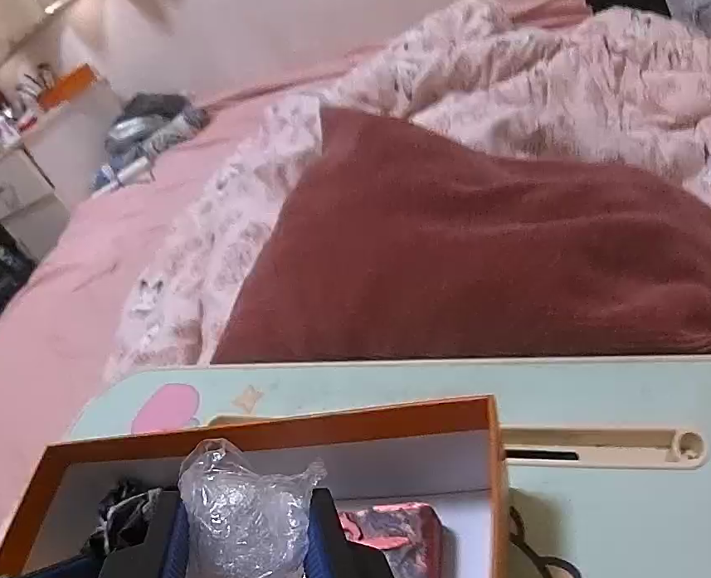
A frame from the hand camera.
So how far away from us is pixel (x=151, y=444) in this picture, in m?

about 0.240 m

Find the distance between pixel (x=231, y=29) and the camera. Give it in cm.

about 120.9 cm

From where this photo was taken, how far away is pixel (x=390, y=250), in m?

about 0.302 m

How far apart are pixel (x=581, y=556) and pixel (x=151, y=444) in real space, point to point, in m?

about 0.214 m

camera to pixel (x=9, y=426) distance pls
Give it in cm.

about 64.7 cm

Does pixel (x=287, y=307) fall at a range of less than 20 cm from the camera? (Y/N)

N

